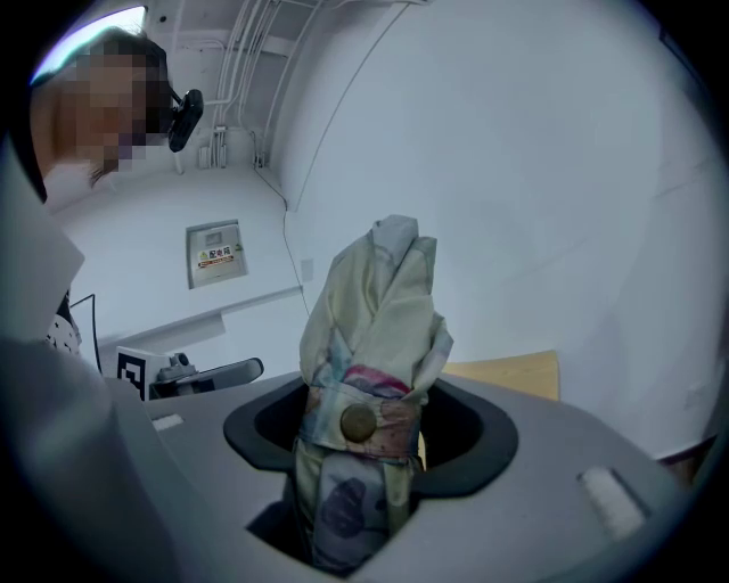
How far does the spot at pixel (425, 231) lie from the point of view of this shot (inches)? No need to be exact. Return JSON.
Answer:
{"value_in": 22}
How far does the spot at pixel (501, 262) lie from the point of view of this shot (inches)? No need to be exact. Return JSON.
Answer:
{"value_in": 15}
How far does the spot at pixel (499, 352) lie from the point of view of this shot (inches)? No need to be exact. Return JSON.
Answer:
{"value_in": 17}
